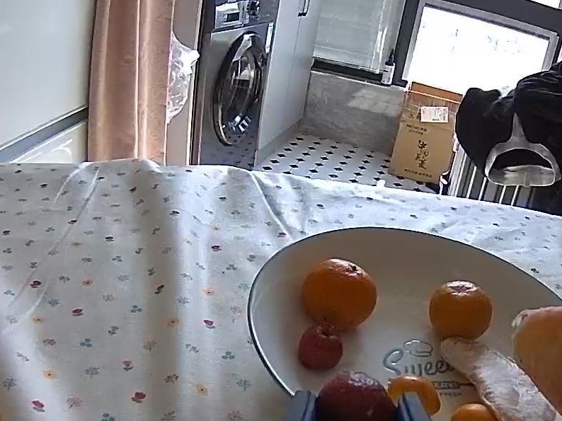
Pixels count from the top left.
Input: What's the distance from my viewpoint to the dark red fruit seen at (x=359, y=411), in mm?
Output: About 141 mm
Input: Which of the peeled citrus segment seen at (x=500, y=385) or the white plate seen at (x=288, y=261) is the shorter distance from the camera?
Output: The peeled citrus segment
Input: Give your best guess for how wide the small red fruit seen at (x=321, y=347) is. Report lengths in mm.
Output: About 25 mm
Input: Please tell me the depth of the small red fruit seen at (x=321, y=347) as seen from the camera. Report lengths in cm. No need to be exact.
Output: About 28 cm
